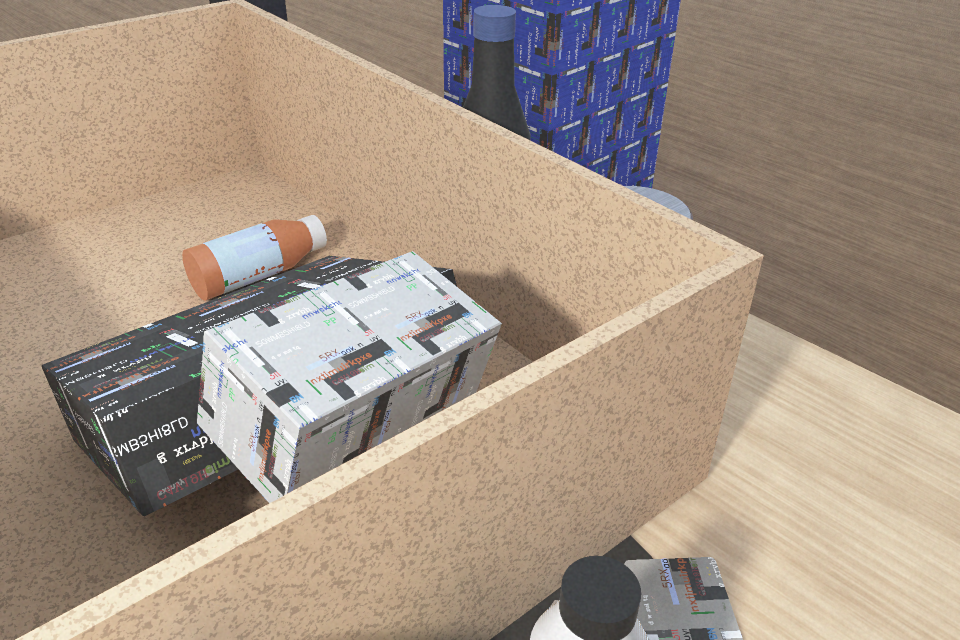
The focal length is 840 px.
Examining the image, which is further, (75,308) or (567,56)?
(567,56)

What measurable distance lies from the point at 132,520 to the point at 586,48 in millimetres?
1399

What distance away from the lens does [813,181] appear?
232.1 centimetres

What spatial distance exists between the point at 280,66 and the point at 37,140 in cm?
22.4

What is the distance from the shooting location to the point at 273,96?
811mm

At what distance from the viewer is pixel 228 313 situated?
55.0 cm

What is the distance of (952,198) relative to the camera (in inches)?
88.67

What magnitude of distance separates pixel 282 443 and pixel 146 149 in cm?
55.7

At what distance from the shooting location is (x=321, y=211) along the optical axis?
815mm

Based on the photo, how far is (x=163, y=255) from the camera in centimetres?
74.6

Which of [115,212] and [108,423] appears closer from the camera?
[108,423]

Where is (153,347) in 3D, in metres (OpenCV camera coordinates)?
(-0.200, 0.017, 0.513)

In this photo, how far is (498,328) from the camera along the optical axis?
0.43 meters

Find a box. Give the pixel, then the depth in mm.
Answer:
(339, 371), 374 mm

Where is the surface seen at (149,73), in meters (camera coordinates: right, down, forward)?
(-0.308, -0.230, 0.779)

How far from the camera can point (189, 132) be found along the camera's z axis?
0.83m

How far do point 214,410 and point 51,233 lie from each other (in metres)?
0.48

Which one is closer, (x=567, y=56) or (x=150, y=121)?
(x=150, y=121)
